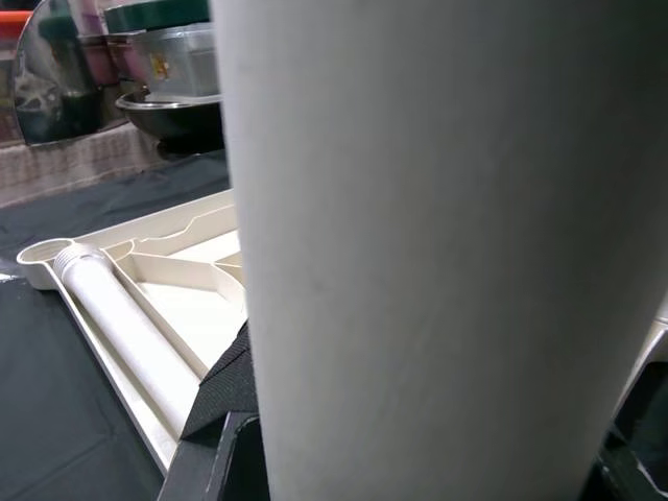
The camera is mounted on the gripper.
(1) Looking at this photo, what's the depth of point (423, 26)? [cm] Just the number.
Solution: 4.1
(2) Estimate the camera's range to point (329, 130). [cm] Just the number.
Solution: 4.6
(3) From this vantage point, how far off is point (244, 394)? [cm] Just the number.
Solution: 7.2
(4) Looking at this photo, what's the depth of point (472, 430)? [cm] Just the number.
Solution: 5.5
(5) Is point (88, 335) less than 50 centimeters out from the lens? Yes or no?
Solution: Yes
